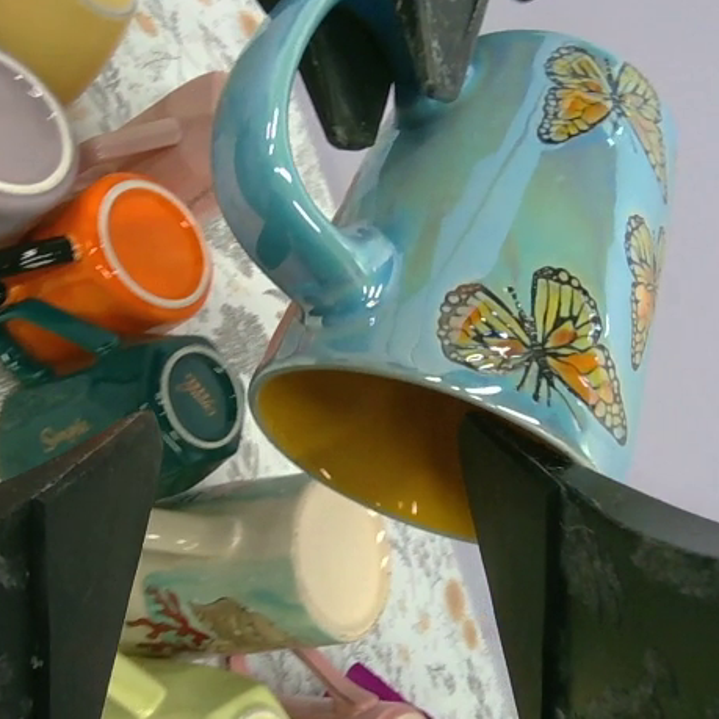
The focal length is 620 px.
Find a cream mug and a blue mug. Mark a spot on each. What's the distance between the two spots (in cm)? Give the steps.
Cream mug: at (268, 563), depth ≈ 25.4 cm
Blue mug: at (481, 276), depth ≈ 11.2 cm
Gap across the image ≈ 11.3 cm
Depth gap = 25.4 - 11.2 = 14.2 cm
Total distance = √(gap across the image² + depth gap²) = √(11.3² + 14.2²) = 18.1 cm
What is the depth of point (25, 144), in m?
0.267
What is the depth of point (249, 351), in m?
0.477
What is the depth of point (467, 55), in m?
0.136
